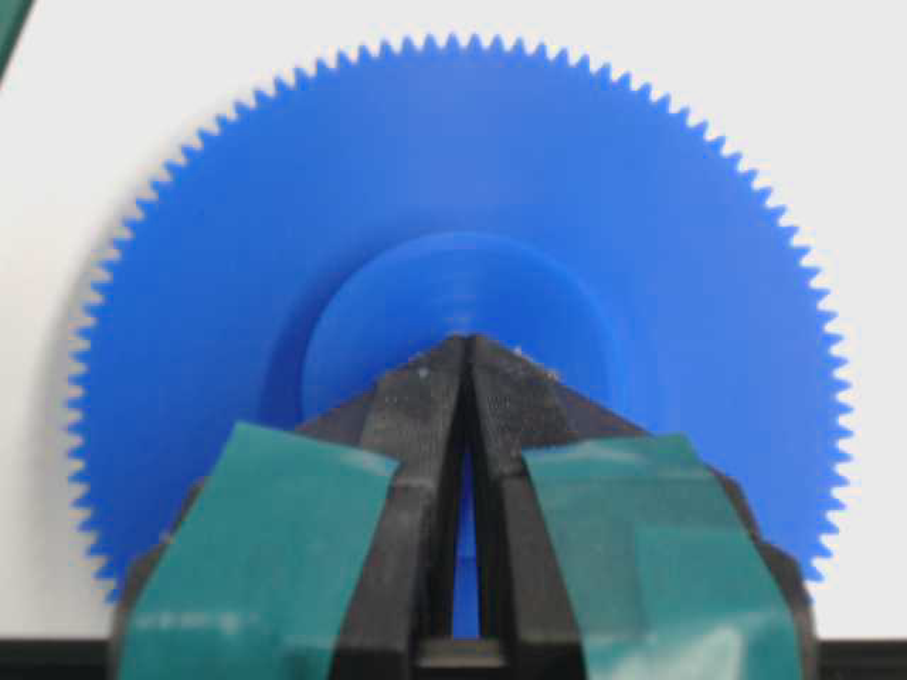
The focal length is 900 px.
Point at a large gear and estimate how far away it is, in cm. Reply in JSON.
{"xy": [471, 159], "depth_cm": 16.3}
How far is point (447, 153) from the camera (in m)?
0.16
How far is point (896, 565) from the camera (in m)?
0.16
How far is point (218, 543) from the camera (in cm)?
7.1
